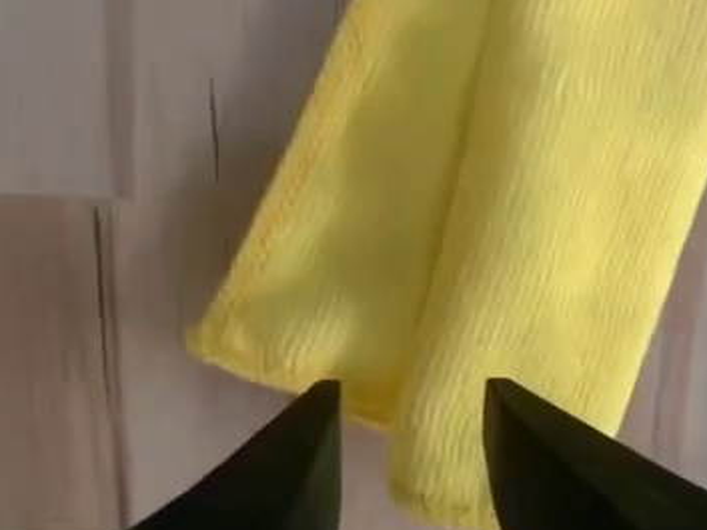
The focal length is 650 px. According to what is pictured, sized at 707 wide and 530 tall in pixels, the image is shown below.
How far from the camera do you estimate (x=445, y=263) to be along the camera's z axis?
13.1 cm

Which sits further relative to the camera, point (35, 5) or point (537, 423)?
point (35, 5)

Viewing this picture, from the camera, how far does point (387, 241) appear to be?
135 mm

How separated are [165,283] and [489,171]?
0.243 ft

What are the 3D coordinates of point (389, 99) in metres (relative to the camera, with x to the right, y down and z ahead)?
(0.007, -0.034, 0.135)

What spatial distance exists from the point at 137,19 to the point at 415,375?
0.094 meters

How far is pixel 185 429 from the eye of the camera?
14.9cm

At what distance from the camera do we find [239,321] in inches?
5.08

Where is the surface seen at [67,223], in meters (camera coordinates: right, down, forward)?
(-0.062, -0.009, 0.140)

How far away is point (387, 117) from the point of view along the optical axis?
0.442ft

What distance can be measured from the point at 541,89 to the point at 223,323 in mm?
78

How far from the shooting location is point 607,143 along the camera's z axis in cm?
13.1

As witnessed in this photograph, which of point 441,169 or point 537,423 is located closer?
point 537,423

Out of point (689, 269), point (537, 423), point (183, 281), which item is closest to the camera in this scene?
point (537, 423)

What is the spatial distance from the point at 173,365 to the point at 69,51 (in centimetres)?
7.0

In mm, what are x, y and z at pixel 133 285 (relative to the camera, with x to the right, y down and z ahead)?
(-49, 5, 143)

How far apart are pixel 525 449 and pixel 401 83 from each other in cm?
8.1

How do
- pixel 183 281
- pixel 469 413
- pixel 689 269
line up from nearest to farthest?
pixel 469 413 < pixel 183 281 < pixel 689 269

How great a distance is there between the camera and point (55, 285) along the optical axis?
0.140 metres

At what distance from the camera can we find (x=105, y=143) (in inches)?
5.48

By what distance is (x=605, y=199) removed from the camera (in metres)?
0.131

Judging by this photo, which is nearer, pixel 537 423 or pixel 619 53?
pixel 537 423
